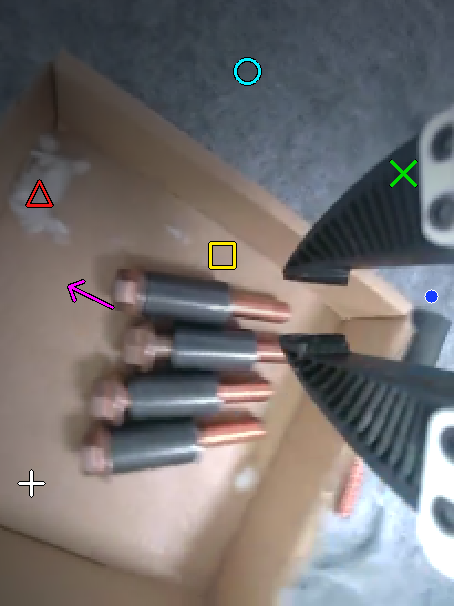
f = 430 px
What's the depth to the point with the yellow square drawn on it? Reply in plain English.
Approximately 0.183 m.
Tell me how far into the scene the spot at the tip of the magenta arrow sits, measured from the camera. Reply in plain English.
Somewhere near 0.167 m.
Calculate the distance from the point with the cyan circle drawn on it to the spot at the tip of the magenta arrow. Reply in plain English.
Around 0.119 m, point to point.
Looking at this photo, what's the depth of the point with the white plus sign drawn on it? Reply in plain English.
Depth: 0.165 m.
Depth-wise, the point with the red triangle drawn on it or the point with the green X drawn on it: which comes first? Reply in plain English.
The point with the green X drawn on it is nearer the lens.
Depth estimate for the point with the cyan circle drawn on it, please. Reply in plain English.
It's 0.187 m away.
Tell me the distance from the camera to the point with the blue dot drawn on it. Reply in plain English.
Maybe 0.211 m.
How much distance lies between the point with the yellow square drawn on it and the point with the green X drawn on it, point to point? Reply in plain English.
Around 0.107 m, point to point.
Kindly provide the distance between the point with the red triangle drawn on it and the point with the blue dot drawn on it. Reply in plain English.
Close to 0.182 m.
